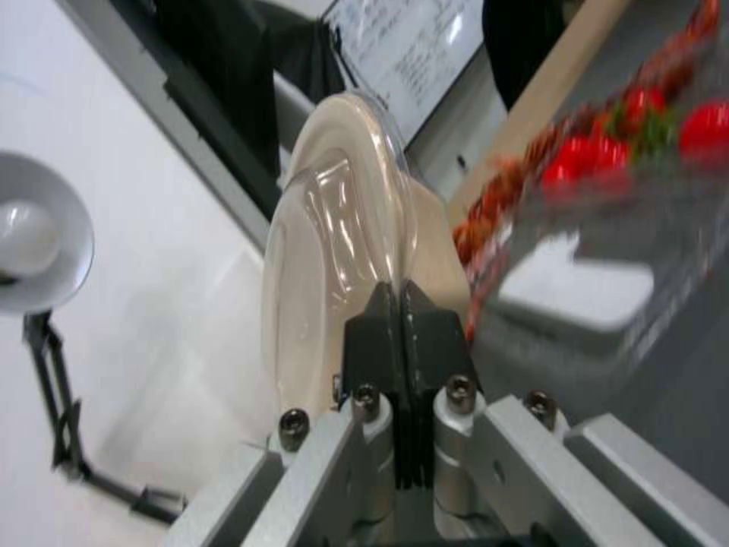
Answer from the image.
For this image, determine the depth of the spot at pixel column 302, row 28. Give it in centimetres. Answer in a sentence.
Looking through the camera, the spot at pixel column 302, row 28 is about 129 cm away.
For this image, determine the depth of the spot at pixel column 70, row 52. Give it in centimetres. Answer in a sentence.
Looking through the camera, the spot at pixel column 70, row 52 is about 61 cm away.
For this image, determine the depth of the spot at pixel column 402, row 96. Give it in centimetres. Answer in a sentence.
Looking through the camera, the spot at pixel column 402, row 96 is about 256 cm away.
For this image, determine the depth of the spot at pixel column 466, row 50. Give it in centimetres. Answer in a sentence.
Looking through the camera, the spot at pixel column 466, row 50 is about 267 cm away.
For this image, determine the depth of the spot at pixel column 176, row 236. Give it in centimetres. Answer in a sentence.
Looking through the camera, the spot at pixel column 176, row 236 is about 64 cm away.
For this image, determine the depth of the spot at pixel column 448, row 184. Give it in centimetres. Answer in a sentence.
Looking through the camera, the spot at pixel column 448, row 184 is about 285 cm away.
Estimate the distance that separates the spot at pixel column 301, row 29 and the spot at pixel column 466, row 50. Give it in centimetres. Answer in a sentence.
The direct distance between the spot at pixel column 301, row 29 and the spot at pixel column 466, row 50 works out to 179 cm.
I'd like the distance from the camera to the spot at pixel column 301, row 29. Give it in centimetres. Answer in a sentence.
In this image, the depth of the spot at pixel column 301, row 29 is roughly 128 cm.
